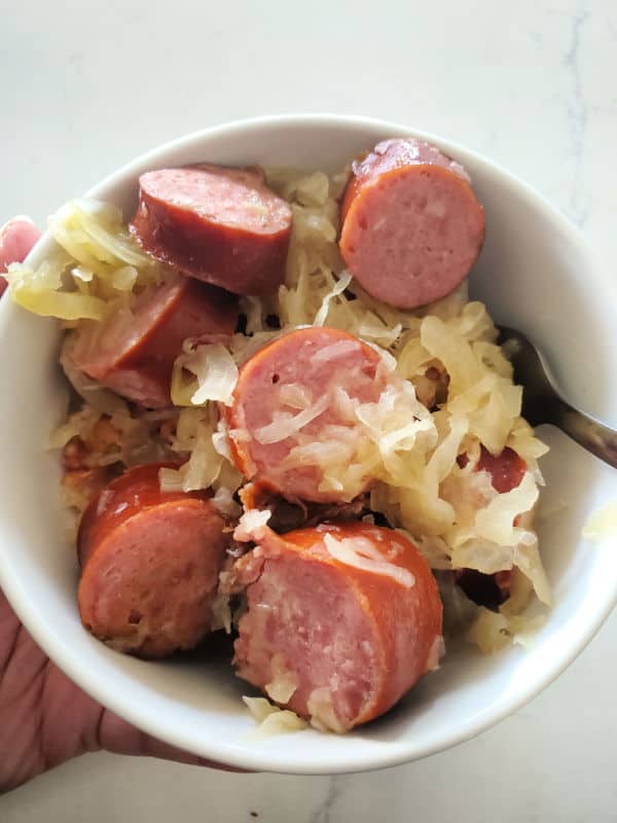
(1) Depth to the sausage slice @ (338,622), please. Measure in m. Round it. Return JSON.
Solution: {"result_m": 0.28}
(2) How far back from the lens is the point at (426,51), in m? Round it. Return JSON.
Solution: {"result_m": 0.41}
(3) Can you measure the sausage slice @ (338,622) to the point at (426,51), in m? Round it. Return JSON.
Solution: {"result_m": 0.21}
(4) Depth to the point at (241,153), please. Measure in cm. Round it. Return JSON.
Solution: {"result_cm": 31}
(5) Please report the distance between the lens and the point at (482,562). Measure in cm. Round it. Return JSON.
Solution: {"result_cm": 30}
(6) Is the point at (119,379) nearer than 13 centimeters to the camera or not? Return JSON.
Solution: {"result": false}
